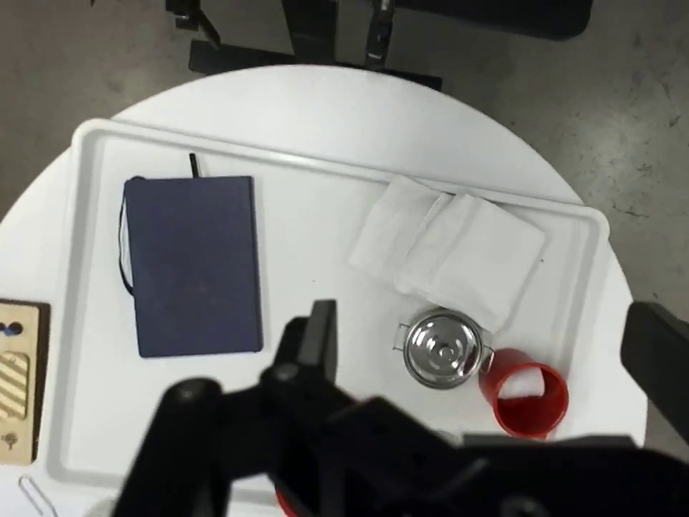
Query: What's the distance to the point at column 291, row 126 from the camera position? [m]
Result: 0.639 metres
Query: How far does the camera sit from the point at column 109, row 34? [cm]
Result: 136.4 centimetres
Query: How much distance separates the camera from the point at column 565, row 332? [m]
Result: 0.674 metres
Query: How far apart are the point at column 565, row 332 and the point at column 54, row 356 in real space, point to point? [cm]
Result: 63.3 centimetres
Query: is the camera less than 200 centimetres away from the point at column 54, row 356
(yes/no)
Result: yes
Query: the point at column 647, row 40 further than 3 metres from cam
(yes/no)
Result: no
